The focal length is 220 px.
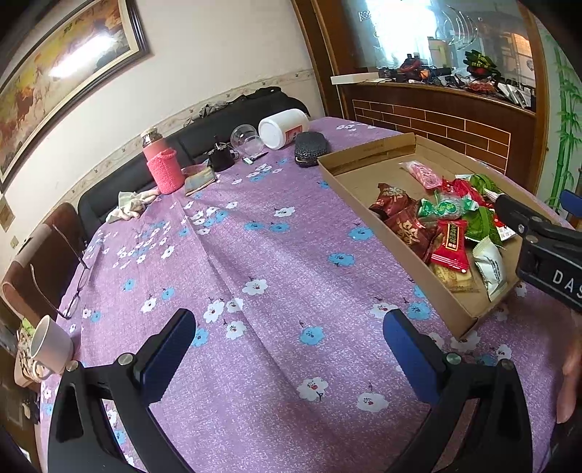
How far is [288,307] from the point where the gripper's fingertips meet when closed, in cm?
6.7

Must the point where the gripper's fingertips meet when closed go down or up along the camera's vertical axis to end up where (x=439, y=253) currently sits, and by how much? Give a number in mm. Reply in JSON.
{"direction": "up", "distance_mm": 27}

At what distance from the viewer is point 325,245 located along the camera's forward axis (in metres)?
0.237

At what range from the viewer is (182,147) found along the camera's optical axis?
1.258m

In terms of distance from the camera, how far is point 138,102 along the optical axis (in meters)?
1.099

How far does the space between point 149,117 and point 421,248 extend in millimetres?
1803

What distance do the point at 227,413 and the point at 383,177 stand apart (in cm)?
34.5

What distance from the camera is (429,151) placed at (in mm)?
313

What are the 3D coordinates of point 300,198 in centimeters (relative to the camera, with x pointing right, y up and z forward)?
(1.6, 6.8, 32.1)

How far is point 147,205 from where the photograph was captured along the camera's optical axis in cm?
53.0

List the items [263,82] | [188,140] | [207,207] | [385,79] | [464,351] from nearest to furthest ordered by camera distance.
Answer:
[464,351], [207,207], [385,79], [188,140], [263,82]

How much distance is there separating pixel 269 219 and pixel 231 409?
233mm

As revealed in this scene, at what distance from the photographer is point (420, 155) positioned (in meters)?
0.338

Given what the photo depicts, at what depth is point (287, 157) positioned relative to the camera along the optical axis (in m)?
0.460

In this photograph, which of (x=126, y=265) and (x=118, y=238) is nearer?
(x=126, y=265)

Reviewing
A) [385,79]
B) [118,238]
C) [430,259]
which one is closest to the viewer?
[430,259]

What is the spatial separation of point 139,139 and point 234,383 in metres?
1.773

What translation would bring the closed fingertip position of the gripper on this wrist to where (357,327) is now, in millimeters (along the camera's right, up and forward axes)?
(53, -30, 31)

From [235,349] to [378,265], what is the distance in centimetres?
15.1

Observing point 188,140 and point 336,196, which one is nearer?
point 336,196

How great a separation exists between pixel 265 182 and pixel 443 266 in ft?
1.039

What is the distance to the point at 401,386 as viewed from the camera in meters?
0.116

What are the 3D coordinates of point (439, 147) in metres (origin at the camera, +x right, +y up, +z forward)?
(0.252, 0.163, 0.288)

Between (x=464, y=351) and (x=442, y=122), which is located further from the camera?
(x=442, y=122)

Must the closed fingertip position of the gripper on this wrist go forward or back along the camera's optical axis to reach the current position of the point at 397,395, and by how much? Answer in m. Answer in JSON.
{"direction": "back", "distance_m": 0.018}

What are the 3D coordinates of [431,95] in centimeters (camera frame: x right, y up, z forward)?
(59.9, 62.7, 63.9)

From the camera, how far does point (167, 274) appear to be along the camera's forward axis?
27.6cm
